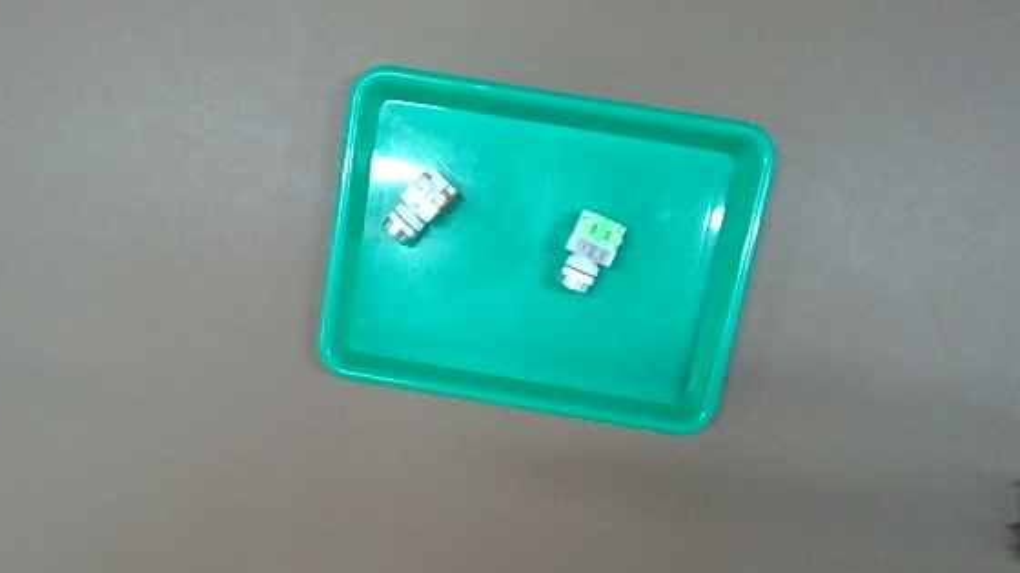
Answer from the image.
(1) Tell me the distance from the viewpoint to the green tray.
Solution: Around 607 mm
(2) Width of the green tray please.
Solution: Around 336 mm
